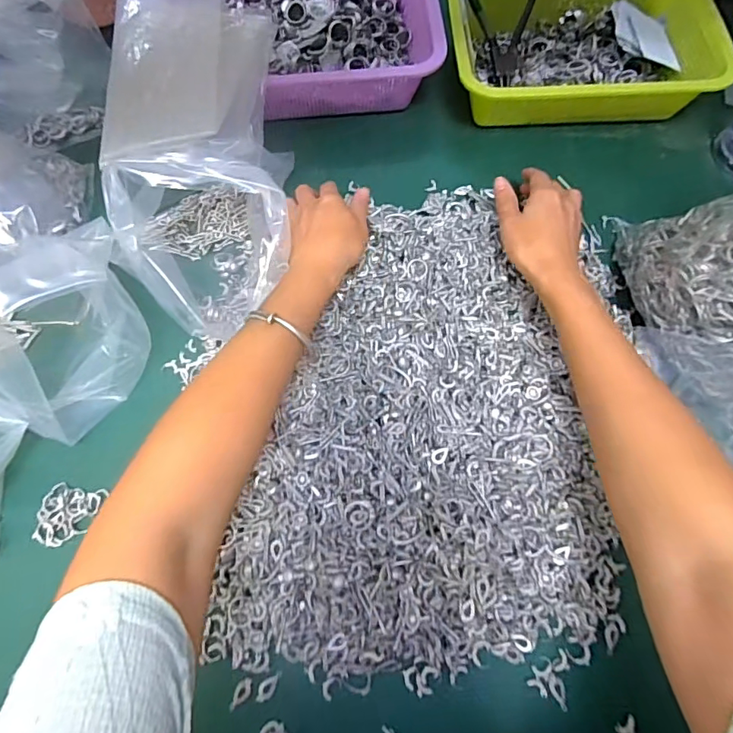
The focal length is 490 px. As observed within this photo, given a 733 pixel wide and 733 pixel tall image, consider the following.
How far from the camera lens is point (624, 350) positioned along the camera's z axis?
1.159 ft

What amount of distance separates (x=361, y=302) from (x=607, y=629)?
0.303 metres

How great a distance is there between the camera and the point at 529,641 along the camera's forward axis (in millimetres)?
381

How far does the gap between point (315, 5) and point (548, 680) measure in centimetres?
67.0

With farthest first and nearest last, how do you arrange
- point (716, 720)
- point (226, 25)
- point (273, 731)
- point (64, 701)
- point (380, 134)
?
point (380, 134)
point (226, 25)
point (273, 731)
point (716, 720)
point (64, 701)

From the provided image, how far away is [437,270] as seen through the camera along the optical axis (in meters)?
0.460

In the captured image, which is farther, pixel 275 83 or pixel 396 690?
pixel 275 83

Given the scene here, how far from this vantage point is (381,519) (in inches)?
14.98

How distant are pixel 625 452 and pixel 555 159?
0.345 meters

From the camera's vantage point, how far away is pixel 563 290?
37.8cm

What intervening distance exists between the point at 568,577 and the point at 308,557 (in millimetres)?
188

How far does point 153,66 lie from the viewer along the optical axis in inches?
16.83

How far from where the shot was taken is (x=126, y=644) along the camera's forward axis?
0.212 meters

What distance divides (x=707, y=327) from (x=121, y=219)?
44.0cm

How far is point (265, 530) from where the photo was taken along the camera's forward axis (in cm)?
38.3

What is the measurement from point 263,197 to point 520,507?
12.18 inches

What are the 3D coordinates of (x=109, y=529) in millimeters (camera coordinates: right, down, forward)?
(-128, 79, 249)

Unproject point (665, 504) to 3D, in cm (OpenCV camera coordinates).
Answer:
(16.9, 7.5, 30.4)

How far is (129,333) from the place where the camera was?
411 millimetres

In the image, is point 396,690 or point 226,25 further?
point 226,25

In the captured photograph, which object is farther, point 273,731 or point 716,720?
point 273,731

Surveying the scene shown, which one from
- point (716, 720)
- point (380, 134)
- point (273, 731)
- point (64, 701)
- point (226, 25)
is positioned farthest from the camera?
point (380, 134)

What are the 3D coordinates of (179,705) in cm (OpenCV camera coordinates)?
(-8.0, 14.1, 22.2)
